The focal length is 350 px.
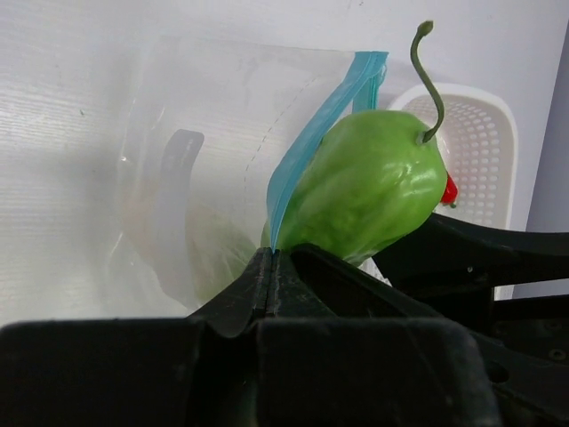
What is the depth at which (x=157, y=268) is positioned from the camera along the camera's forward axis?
0.31m

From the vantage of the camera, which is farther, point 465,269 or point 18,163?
point 18,163

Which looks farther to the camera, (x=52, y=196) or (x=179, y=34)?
(x=179, y=34)

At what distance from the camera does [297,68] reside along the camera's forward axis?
35.0cm

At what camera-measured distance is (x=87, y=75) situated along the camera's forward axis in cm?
26.2

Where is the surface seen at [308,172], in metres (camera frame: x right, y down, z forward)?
(0.009, -0.020, 0.152)

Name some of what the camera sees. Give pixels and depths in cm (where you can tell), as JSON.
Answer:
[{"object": "bag", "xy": [204, 151], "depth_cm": 31.7}, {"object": "zipper", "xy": [320, 116]}]

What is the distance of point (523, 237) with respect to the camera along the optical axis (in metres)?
0.17

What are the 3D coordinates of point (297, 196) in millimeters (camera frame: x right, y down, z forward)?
(5, -10, 153)

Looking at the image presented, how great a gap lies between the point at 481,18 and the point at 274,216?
504 mm

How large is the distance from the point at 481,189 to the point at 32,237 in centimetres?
49.4

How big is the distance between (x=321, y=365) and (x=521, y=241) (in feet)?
0.58

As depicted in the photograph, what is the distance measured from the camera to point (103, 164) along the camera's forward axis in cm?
27.8

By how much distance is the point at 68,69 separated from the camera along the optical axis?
255mm

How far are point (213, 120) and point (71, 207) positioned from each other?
138mm

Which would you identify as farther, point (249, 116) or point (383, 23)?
point (383, 23)

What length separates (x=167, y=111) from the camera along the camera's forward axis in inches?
11.64

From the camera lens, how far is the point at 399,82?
1.378ft
